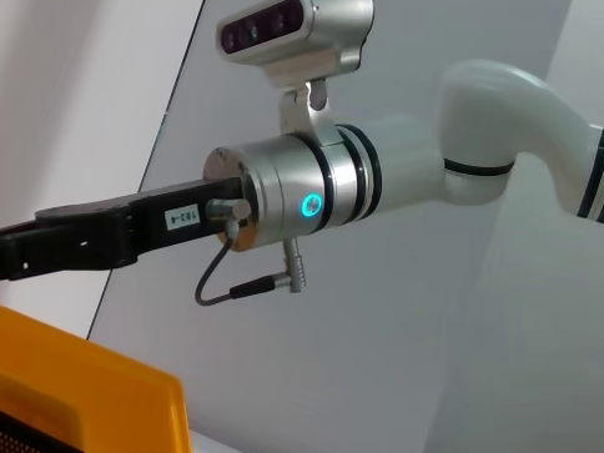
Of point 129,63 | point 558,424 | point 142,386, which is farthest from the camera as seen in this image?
point 558,424

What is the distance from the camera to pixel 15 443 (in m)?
0.362

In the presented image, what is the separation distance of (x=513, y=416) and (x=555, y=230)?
0.663 m

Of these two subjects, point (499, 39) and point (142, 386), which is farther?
point (499, 39)

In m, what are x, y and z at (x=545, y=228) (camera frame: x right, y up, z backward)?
(0.848, -0.008, -2.718)

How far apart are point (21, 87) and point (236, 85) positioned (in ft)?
1.035

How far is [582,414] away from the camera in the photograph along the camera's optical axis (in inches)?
105.52

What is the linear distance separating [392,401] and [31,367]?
0.437 meters

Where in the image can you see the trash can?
[58, 387]

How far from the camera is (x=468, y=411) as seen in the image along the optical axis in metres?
2.735

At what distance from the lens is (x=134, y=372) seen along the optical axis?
0.505 m

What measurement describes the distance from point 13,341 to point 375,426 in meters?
0.442

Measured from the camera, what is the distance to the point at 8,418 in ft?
1.201

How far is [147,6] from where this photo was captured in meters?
0.788

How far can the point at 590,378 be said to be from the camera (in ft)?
8.792

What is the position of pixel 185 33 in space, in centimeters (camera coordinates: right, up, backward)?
(-13.8, 23.0, -89.2)

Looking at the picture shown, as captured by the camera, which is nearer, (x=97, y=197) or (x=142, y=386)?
(x=142, y=386)

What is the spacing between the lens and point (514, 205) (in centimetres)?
273.9
